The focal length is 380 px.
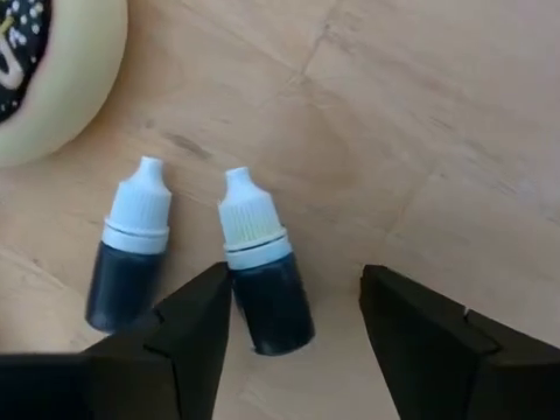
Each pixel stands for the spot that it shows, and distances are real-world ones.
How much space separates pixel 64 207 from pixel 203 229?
46 millimetres

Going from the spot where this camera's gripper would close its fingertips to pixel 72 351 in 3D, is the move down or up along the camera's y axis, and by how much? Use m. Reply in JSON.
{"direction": "down", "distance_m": 0.030}

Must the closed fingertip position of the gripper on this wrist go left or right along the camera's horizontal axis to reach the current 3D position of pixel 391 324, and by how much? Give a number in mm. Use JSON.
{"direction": "right", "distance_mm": 21}

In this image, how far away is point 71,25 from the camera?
85 mm

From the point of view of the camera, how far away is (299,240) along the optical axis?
0.366 feet

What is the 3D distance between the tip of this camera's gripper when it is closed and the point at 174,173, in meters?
0.05

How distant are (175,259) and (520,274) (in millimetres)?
99

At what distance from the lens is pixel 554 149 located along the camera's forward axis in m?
0.10

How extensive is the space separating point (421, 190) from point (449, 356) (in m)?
0.05

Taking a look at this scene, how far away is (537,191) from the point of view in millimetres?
103

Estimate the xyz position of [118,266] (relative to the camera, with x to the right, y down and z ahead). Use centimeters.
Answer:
(-4.4, 1.5, 10.0)

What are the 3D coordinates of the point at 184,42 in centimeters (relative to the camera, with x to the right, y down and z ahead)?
(-2.7, -4.8, 10.6)

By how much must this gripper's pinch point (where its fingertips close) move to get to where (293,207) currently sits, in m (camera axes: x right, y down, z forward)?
(-0.001, -0.020, 0.001)

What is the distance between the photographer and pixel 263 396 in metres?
0.12

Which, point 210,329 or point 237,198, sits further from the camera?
point 237,198

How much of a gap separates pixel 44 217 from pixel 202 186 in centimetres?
5.5

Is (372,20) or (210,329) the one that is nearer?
(210,329)

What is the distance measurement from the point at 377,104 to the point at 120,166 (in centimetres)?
7.7

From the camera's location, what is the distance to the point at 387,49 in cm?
10.1

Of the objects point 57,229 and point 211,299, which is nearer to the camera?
point 211,299

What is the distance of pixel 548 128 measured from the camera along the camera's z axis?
10.1 centimetres

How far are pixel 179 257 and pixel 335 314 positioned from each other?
2.00 inches

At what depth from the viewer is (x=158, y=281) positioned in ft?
0.35

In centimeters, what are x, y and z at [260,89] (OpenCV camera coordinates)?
(-0.6, -3.4, 10.6)

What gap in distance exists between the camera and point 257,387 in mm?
120
